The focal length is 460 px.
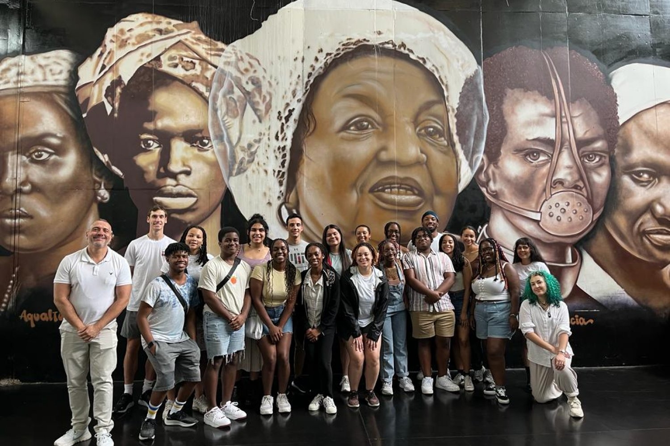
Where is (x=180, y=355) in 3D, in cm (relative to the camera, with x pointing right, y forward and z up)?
(-119, 355, -102)

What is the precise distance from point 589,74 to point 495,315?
3622 millimetres

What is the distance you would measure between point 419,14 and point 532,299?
374 cm

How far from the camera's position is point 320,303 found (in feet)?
13.1

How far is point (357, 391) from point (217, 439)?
126cm

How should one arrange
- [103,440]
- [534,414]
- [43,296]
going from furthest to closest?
1. [43,296]
2. [534,414]
3. [103,440]

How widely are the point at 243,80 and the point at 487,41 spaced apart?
3087 millimetres

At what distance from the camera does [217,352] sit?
3.70 metres

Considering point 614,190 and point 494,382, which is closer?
point 494,382

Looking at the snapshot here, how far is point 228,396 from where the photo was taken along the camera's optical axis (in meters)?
3.83

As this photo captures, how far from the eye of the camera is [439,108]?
5.75 m

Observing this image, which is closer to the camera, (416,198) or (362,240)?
(362,240)

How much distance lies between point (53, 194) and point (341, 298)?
3649 mm

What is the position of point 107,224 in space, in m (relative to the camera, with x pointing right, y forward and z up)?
(-1.69, 3.43, -0.01)

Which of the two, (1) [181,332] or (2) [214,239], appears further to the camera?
(2) [214,239]

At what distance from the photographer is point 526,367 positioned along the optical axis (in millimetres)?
4656

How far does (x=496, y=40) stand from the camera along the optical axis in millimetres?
5840

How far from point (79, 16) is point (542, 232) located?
617cm

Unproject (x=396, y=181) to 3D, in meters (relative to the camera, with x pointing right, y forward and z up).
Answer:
(0.75, 5.62, 0.51)

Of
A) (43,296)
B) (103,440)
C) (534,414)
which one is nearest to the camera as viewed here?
(103,440)

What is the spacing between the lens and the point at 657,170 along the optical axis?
5840mm

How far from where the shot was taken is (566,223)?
5.71 metres

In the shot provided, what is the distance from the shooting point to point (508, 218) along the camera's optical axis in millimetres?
5695
